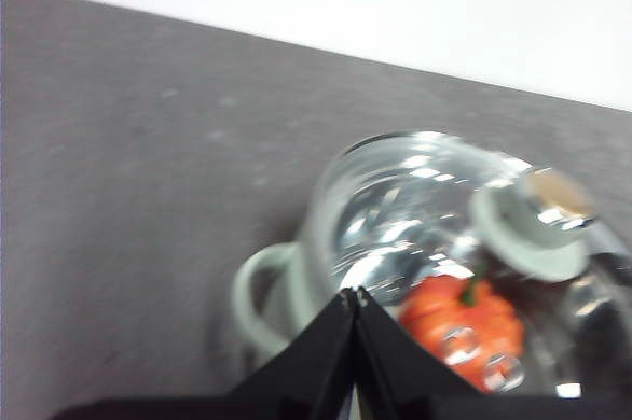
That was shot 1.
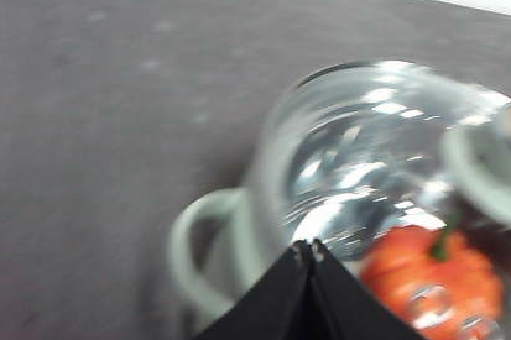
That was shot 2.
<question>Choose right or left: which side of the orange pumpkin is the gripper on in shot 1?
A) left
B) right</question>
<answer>A)</answer>
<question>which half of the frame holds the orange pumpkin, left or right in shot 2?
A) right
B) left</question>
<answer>A)</answer>
